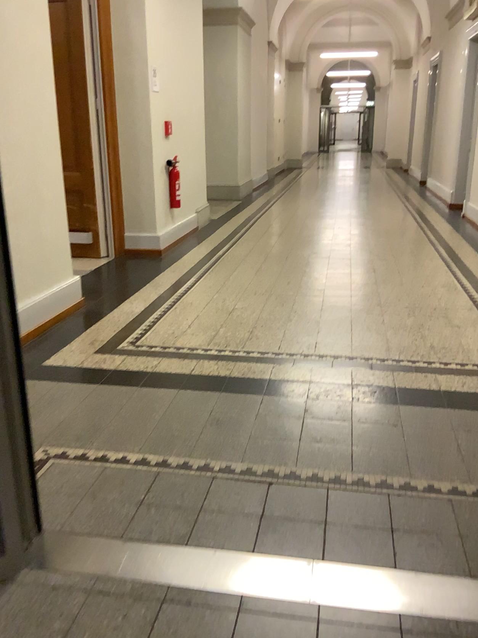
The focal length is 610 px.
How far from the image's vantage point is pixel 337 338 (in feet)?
11.6

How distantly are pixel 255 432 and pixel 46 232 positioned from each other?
204 cm

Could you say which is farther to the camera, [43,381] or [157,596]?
[43,381]

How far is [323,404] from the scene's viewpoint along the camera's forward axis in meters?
2.70

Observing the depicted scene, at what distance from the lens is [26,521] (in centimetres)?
170

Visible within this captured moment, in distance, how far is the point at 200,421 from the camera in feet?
8.32

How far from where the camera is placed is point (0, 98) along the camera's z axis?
10.8 ft

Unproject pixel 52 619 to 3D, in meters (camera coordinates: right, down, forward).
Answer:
(-0.46, 0.75, 1.51)

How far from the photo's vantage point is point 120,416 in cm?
260

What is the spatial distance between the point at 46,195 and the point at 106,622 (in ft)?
9.10

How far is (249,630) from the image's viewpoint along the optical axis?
1.47 metres

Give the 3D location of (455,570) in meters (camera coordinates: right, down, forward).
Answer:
(0.60, 0.70, 1.69)

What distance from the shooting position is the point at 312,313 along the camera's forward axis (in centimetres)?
400

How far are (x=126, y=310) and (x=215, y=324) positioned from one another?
677 mm

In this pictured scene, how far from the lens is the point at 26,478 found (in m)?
1.69

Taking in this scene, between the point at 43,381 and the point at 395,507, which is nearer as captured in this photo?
the point at 395,507

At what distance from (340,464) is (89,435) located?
3.26ft

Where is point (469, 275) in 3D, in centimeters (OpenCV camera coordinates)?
(185, -35, 486)

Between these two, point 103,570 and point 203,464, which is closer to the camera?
point 103,570

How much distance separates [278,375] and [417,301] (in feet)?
5.44

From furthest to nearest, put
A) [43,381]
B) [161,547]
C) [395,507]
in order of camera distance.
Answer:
[43,381], [395,507], [161,547]

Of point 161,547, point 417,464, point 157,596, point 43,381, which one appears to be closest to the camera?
point 157,596

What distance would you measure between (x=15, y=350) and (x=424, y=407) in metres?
1.78
